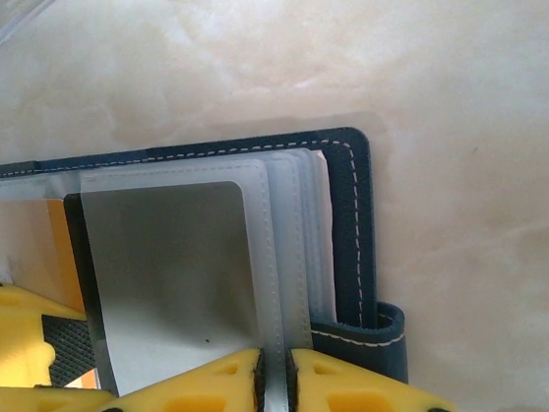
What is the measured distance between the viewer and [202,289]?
94 millimetres

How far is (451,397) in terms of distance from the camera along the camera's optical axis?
3.47 inches

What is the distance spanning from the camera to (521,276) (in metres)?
0.080

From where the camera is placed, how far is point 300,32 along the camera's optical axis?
0.090 metres

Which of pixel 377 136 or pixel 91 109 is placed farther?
pixel 91 109

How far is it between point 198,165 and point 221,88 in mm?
22

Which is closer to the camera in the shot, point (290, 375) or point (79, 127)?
point (290, 375)

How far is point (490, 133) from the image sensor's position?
3.10 inches

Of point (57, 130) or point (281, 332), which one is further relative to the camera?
point (57, 130)

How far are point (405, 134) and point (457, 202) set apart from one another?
1.8 centimetres

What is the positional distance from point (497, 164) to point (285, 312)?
0.178 feet

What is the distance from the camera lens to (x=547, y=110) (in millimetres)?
75

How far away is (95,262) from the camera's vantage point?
106 millimetres

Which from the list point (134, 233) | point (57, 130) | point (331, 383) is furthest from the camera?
point (57, 130)

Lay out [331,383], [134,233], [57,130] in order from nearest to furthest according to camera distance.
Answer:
[331,383]
[134,233]
[57,130]

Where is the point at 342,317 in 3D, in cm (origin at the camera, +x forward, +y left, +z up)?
(8.6, -1.5, -2.5)

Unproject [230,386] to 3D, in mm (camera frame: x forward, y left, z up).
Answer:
(69, 8, -33)

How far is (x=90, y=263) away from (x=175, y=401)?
0.056m

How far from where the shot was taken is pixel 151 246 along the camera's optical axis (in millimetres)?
98

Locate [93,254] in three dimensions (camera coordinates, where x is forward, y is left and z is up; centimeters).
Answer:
(10.6, 5.0, -1.3)

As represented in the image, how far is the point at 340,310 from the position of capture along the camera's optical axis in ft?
0.282

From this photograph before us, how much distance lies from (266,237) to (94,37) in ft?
0.257

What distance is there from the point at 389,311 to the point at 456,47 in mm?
57
